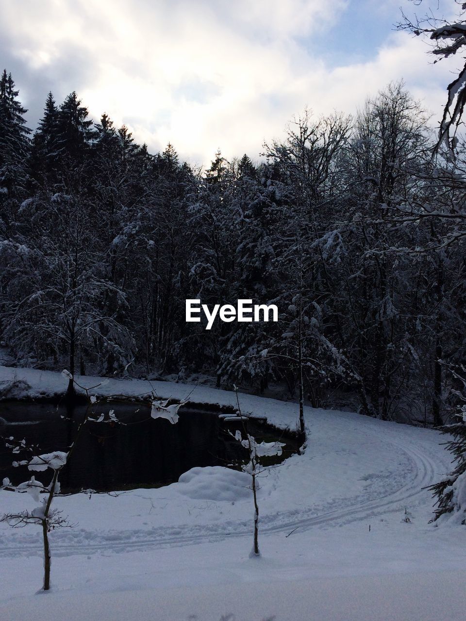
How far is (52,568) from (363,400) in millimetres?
17927

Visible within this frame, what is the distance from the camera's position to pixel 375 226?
2070 centimetres

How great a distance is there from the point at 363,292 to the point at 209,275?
10.4 metres

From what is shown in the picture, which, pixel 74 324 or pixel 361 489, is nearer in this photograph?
pixel 361 489

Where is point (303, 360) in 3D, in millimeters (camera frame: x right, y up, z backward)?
(3048, -2183, -18125)

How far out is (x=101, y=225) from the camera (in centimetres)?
3053

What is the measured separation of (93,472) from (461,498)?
9.80 m

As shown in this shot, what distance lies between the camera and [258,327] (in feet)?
80.1

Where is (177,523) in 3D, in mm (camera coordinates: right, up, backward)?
(-1104, -4239, -8289)

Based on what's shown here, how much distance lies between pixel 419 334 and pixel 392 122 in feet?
33.0

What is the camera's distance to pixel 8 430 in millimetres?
16641

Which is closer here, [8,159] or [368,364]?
[368,364]

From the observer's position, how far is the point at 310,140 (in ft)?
74.2

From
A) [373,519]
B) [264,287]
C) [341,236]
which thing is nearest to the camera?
[373,519]

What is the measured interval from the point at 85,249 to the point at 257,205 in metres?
10.7

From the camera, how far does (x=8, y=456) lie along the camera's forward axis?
13.1 metres

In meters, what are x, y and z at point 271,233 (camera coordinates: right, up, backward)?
(2.32, 4.68, -25.36)

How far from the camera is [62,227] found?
26750 mm

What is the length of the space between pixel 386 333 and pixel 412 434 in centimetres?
572

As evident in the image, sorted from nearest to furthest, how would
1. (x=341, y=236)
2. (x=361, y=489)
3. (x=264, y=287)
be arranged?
(x=361, y=489), (x=341, y=236), (x=264, y=287)

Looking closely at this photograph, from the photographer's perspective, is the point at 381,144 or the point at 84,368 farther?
the point at 84,368

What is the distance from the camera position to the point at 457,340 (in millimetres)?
19266

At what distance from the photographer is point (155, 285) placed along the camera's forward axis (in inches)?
1283
